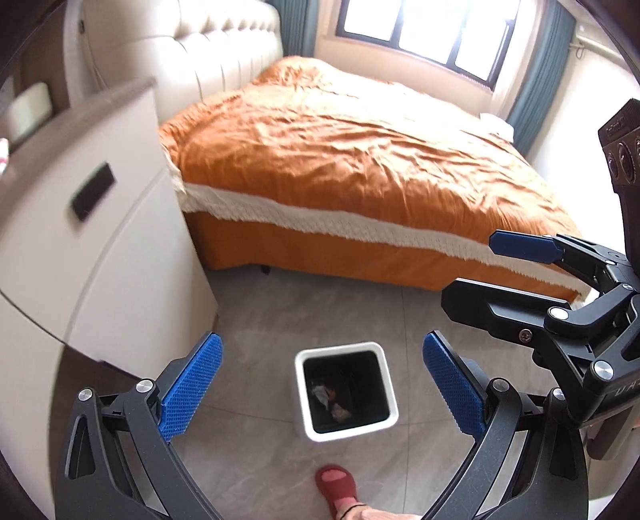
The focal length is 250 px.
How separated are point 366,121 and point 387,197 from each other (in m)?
0.436

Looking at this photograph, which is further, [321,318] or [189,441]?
[321,318]

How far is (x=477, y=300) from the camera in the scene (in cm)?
7.8

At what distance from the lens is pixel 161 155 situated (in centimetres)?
31.7

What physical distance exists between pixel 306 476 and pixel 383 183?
883mm

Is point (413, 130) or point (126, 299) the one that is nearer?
point (126, 299)

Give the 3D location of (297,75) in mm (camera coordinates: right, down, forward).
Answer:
(-132, -1090, 1081)

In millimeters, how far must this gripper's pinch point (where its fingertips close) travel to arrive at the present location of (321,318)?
783

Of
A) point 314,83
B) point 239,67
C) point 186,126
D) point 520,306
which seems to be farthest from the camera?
point 314,83

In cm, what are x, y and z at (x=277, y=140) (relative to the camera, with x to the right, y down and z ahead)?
(-12.0, -35.2, 61.0)

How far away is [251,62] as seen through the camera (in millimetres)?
896

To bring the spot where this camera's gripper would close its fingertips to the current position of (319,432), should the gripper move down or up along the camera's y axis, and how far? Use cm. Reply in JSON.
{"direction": "down", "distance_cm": 37.3}

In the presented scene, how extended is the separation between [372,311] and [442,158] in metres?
0.644

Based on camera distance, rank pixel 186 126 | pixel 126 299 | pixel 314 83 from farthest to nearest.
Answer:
pixel 314 83 > pixel 186 126 > pixel 126 299

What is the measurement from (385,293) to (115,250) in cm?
94.3

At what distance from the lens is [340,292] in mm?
975

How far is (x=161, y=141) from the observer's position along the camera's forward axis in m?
0.446

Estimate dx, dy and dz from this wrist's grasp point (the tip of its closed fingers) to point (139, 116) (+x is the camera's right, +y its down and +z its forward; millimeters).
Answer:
(-253, -246, 94)

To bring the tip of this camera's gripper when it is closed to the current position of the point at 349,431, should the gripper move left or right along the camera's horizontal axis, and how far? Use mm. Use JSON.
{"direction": "right", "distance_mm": 61}

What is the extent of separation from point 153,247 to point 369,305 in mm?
796

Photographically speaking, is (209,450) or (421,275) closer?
(209,450)

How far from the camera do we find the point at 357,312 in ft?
3.061

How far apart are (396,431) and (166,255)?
0.848 metres

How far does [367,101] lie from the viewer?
102.6 cm

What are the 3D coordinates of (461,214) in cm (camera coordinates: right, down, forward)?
(38.7, -14.5, 58.6)

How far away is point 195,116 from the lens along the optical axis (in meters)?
0.560

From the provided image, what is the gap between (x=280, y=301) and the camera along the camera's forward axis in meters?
0.914
